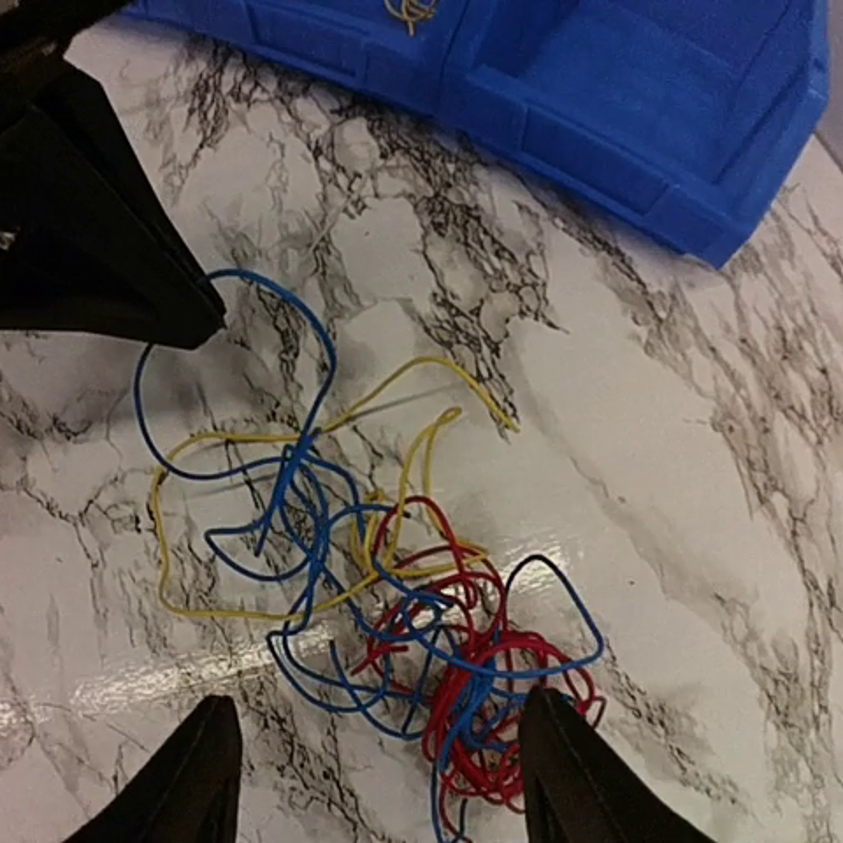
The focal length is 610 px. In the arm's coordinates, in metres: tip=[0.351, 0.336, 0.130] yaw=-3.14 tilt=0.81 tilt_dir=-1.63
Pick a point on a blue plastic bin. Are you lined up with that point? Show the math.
Blue plastic bin: pixel (670, 113)
Where the gripper would land if it went straight down: (362, 674)
Error right in the picture ≈ 0.186 m
Error up in the picture ≈ 0.293 m
Picture right, in the arm's axes = (cos(yaw), sin(yaw)) = (cos(-3.14), sin(-3.14)) = (-1.000, -0.002)
Picture up, in the arm's axes = (-sin(yaw), cos(yaw)) = (0.002, -1.000)
Move = error right × picture right + error up × picture up = 0.186 × (-1.000, -0.002) + 0.293 × (0.002, -1.000) = (-0.185, -0.293) m
Target = tip + move = (0.351, 0.336) + (-0.185, -0.293) = (0.166, 0.043) m
Length of the move = √((-0.185)² + (-0.293)²) = 0.347 m
Lined up (within 0.02 m)? 0.347 ≥ 0.02, so no
